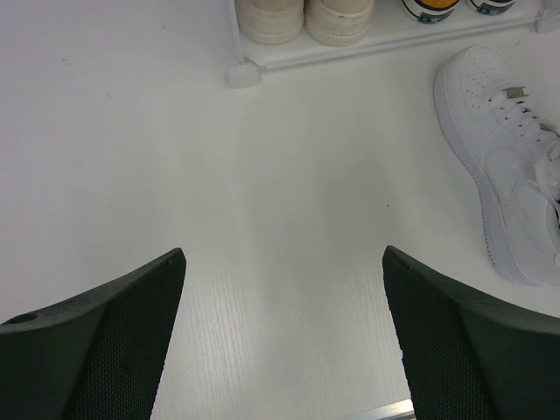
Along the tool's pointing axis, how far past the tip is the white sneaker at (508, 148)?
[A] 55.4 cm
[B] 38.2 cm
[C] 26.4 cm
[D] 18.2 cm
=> [D]
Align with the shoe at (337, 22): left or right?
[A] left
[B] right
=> [B]
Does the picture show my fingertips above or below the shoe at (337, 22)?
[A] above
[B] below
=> [B]
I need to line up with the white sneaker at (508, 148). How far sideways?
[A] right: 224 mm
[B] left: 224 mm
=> [A]
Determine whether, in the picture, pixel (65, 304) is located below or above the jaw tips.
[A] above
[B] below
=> [B]
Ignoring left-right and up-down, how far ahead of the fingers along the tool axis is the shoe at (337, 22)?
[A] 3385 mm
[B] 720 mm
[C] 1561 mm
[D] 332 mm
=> [D]
